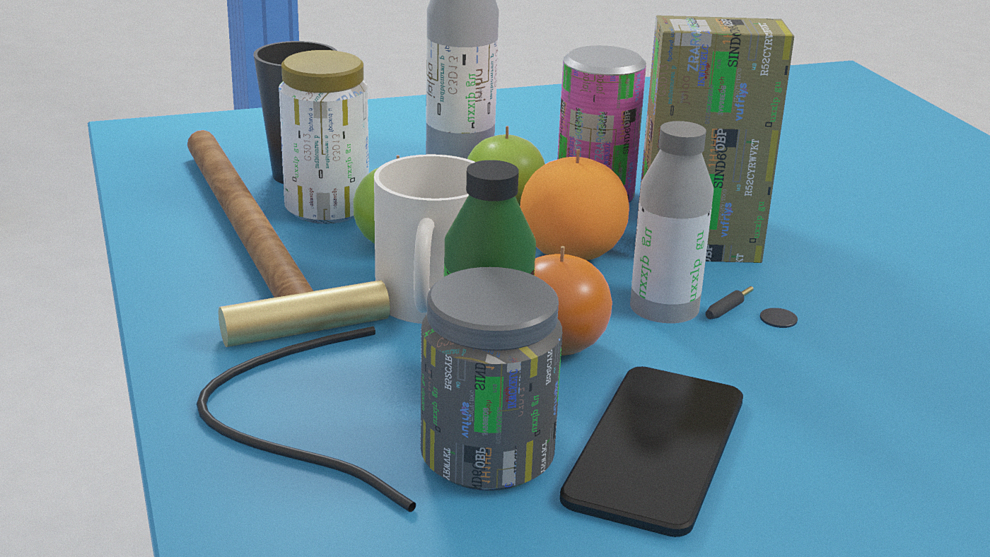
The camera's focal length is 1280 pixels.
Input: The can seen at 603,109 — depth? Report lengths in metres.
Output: 1.004 m.
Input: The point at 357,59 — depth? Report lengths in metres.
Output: 0.988 m.
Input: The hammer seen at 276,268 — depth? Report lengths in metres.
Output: 0.888 m.
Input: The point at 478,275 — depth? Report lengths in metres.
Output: 0.711 m.
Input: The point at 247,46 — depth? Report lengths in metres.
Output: 2.686 m.
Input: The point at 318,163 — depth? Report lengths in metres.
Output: 0.982 m.
